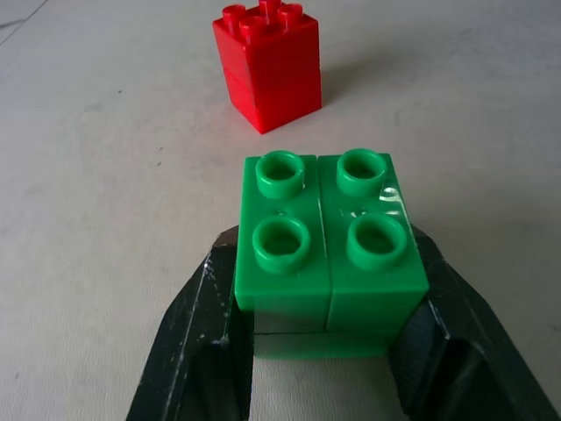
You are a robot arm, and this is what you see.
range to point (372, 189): 2.8 inches.
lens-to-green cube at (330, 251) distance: 2.6 inches.
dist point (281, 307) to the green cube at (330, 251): 0.5 inches.
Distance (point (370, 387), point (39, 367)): 3.6 inches.
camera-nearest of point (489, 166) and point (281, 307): Point (281, 307).
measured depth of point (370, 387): 3.0 inches.
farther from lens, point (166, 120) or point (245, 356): Point (166, 120).
